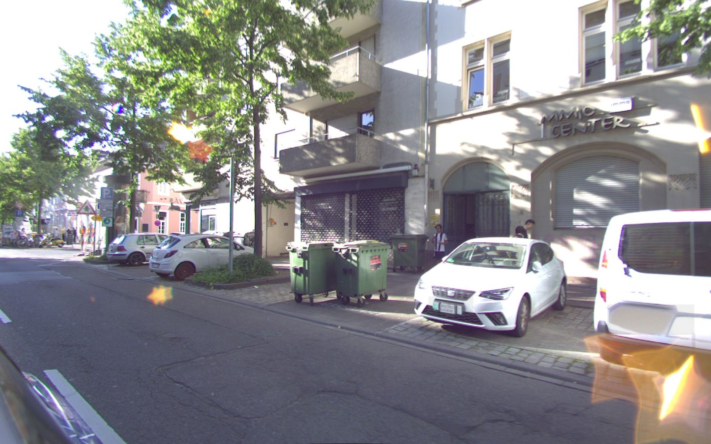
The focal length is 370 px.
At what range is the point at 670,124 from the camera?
9023 millimetres

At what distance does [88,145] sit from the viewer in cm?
1682

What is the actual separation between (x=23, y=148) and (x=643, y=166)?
4467 cm

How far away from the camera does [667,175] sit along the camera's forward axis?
922 cm

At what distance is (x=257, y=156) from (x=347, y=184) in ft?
14.7

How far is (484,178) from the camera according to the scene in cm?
1223

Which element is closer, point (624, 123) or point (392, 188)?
point (624, 123)

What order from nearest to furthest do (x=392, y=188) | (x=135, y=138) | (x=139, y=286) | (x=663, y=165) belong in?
(x=663, y=165) → (x=139, y=286) → (x=392, y=188) → (x=135, y=138)

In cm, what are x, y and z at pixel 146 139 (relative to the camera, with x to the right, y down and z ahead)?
(-952, -370, 1728)

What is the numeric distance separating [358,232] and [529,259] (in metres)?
9.69

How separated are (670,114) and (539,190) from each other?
3.40 meters

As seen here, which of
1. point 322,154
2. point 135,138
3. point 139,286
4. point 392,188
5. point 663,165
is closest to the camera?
point 663,165

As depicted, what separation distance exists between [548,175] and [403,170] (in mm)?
4793

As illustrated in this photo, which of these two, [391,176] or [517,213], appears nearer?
[517,213]

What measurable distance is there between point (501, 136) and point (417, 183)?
10.6ft

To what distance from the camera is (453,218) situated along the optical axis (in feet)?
44.3

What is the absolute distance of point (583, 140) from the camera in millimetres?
10216

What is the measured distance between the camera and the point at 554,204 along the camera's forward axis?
35.8 ft

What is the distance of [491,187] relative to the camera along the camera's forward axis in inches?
477

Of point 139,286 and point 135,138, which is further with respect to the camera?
point 135,138

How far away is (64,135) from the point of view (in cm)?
1828

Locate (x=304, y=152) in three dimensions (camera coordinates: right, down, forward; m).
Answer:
(-1.92, -2.81, 15.66)

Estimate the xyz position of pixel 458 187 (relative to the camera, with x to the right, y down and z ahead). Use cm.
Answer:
(377, -111, 1287)
